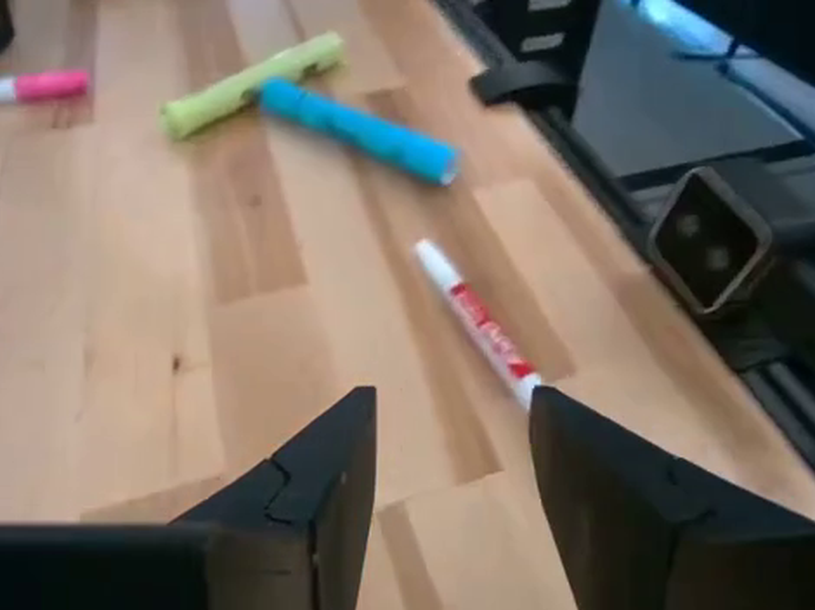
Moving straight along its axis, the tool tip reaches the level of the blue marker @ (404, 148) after 187 mm.
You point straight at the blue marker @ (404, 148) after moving 11 mm to the left and 40 mm up.
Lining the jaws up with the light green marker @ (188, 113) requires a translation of 124 mm to the left and 56 mm up.
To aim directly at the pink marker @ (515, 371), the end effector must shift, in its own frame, down.
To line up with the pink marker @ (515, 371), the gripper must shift right.
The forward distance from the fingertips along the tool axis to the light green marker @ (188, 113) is 212 mm.
